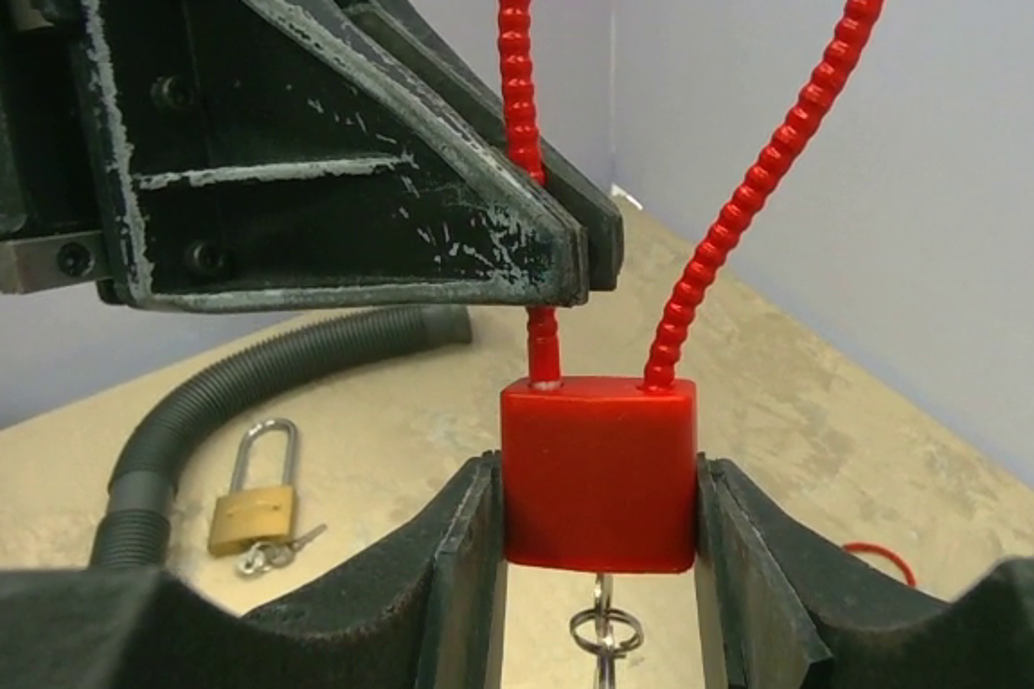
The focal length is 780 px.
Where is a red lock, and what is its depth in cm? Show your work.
Location: (599, 436)
Edge pixels: (502, 474), (695, 474)
Apparent size = 695 - 502 = 193 px
Actual size: about 3.2 cm
Depth = focal length * actual size / apparent size = 780 * 3.2 / 193 = 12.9 cm
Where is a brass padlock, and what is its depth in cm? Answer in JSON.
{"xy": [250, 520], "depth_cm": 57.0}
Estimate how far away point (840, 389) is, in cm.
69.4
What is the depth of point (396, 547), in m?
0.095
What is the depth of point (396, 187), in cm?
13.4
